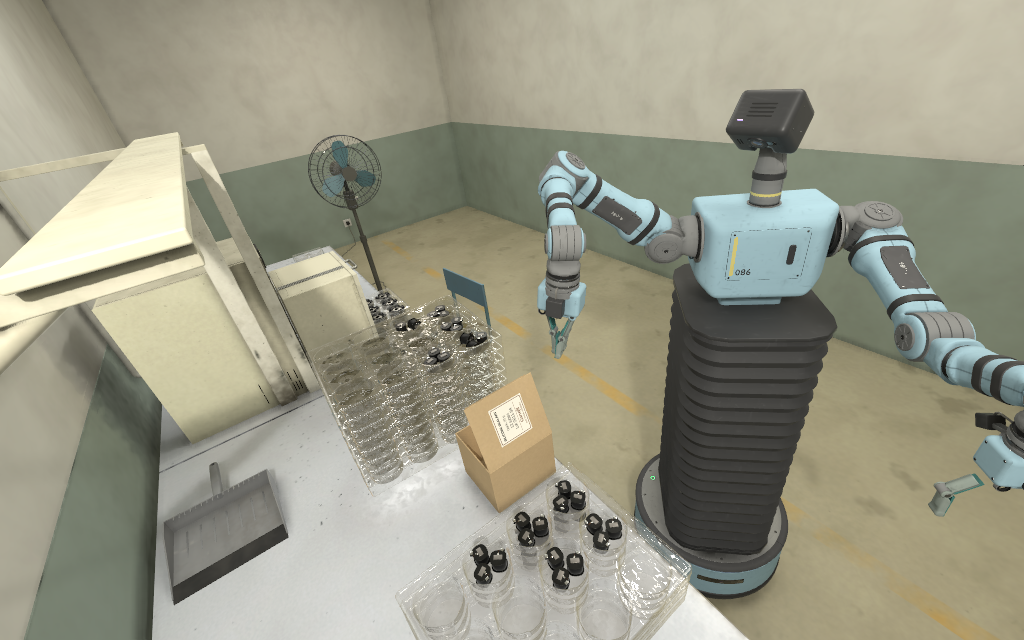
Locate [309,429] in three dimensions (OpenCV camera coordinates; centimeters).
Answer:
(-63.7, 34.4, 135.6)

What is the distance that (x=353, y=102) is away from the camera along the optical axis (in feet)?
15.101

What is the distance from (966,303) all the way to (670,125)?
1.856 m

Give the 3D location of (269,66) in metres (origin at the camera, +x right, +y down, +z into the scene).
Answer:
(-2.298, -2.402, 4.088)

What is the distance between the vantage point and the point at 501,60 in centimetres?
406.8

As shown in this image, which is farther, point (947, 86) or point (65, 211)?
point (947, 86)

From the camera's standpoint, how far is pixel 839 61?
2.059m

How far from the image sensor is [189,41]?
3.715 metres

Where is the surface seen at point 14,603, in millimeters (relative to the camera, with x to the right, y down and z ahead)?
(-765, 436, 663)

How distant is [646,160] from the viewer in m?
3.179

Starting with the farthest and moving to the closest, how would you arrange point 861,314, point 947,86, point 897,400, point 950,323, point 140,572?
1. point 861,314
2. point 897,400
3. point 947,86
4. point 140,572
5. point 950,323

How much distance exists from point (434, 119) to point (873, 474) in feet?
16.882

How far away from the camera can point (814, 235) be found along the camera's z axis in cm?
91.7

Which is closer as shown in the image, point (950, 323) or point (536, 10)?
point (950, 323)

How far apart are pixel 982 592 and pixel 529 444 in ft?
5.525

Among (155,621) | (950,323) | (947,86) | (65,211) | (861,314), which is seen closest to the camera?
(65,211)

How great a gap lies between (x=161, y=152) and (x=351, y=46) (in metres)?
4.364

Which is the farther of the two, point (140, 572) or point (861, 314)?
point (861, 314)

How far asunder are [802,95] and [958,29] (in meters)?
1.734

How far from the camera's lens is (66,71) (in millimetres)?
2847

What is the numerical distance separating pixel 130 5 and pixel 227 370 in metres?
4.028

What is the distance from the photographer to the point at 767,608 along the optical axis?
4.793 ft

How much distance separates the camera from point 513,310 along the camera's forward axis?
3.343m
